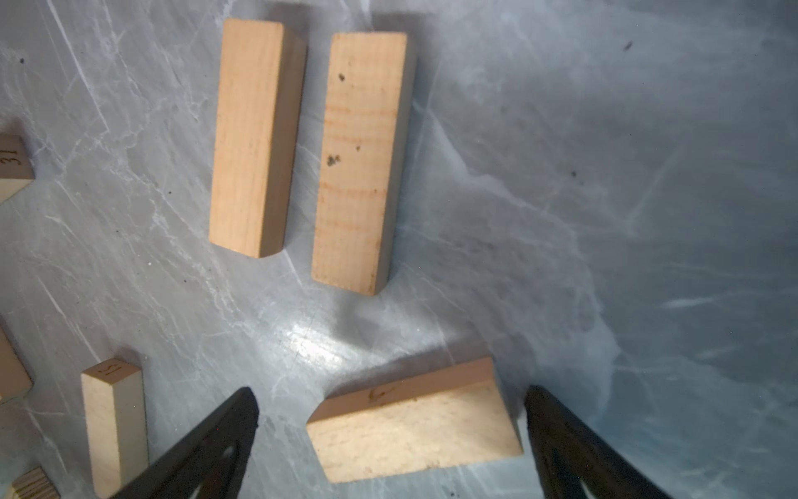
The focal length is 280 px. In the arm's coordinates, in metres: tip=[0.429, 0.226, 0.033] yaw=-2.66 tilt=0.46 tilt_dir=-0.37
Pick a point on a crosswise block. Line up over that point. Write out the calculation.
Crosswise block: pixel (372, 59)
Where the gripper would land: (393, 388)
Offset right in the image ≈ -0.004 m
Offset up in the image ≈ 0.102 m
Image right, in the arm's axes = (cos(yaw), sin(yaw)) = (cos(-2.66), sin(-2.66)) = (-0.886, -0.463)
Image up, in the arm's axes = (-sin(yaw), cos(yaw)) = (0.463, -0.886)
Move = offset right · image right + offset up · image up = -0.004 · (-0.886, -0.463) + 0.102 · (0.463, -0.886) = (0.051, -0.089) m
Goal = tip + move = (0.429, 0.226) + (0.051, -0.089) = (0.480, 0.137) m
Length of the move = √(0.051² + (-0.089)²) = 0.103 m
Lined up before the move (within 0.02 m)? 0.103 ≥ 0.02, so no
